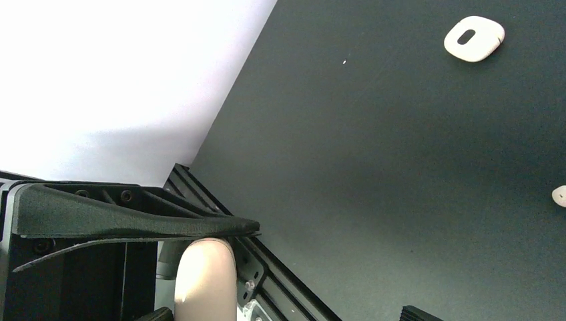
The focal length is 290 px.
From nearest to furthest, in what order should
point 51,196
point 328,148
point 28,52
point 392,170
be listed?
point 51,196 → point 392,170 → point 328,148 → point 28,52

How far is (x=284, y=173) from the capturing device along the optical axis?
0.463 metres

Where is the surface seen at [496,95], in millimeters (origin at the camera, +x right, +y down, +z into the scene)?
(225, -68, 297)

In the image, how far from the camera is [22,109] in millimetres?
504

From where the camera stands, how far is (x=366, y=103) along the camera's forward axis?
401 mm

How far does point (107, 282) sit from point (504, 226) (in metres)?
0.312

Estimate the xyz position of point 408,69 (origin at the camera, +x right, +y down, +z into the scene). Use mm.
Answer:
(168, -119, 375)

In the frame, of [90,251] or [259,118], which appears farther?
[259,118]

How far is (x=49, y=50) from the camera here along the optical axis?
48.6 centimetres

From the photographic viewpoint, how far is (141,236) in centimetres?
12.3

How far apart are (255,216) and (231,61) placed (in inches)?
14.67

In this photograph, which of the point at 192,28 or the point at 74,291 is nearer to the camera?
the point at 74,291

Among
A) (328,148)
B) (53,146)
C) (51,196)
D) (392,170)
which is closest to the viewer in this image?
(51,196)

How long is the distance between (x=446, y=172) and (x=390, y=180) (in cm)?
6.0

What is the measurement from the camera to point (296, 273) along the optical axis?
38.8cm

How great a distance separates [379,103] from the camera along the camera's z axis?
38.7 centimetres

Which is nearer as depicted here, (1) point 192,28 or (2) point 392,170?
(2) point 392,170

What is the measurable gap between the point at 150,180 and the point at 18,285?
2.043 ft

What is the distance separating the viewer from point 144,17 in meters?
0.533

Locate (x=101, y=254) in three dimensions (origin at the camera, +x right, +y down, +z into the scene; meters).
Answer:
(-0.082, 0.043, 0.132)

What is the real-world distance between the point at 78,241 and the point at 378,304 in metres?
0.293

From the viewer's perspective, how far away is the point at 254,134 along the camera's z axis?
0.546m

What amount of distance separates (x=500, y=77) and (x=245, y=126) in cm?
40.6
